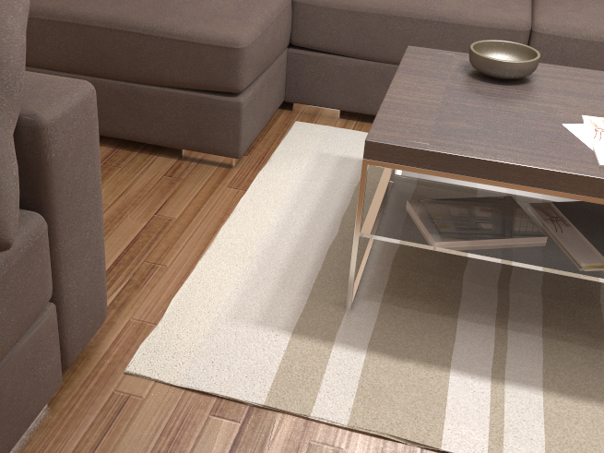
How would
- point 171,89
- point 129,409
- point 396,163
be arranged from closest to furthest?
point 129,409
point 396,163
point 171,89

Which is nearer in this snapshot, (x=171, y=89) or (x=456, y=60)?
(x=456, y=60)

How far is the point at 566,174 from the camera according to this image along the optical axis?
2.08 meters

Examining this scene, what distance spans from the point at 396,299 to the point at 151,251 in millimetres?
798

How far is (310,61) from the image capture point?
3.57m

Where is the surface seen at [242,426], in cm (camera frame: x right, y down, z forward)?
(-15, 49, 202)

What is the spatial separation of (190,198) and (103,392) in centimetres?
104

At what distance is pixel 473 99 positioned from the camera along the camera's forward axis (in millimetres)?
2471

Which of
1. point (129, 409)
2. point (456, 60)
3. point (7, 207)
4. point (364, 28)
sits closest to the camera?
point (7, 207)

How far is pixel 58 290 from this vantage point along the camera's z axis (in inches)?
75.2

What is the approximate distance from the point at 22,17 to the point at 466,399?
1429 mm

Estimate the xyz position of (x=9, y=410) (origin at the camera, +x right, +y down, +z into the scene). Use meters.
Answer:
(-0.64, 0.40, 1.77)

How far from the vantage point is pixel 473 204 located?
97.6 inches

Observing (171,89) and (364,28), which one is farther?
(364,28)

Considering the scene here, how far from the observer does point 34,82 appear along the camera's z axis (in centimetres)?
184

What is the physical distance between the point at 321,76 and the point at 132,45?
0.92 metres

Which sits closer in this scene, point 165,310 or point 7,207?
point 7,207

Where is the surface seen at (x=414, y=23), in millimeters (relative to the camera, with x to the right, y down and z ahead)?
(464, -839, 3372)

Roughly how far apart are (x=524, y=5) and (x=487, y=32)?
27 centimetres

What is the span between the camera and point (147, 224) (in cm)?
279

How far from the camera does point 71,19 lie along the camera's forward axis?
3.04 metres

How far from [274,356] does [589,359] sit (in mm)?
877

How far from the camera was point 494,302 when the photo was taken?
2.54 metres
